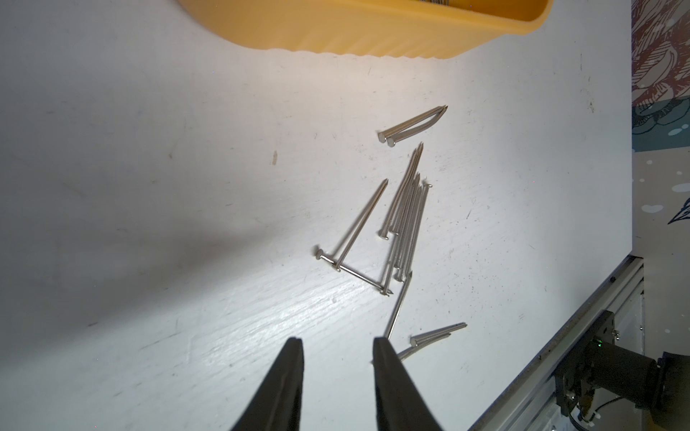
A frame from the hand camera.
The side-to-side move that centers the gripper on the loose nails at (406, 223) is 5.2cm to the right.
The approach-axis offset between the TCP and the loose nails at (406, 223) is 10.6cm.
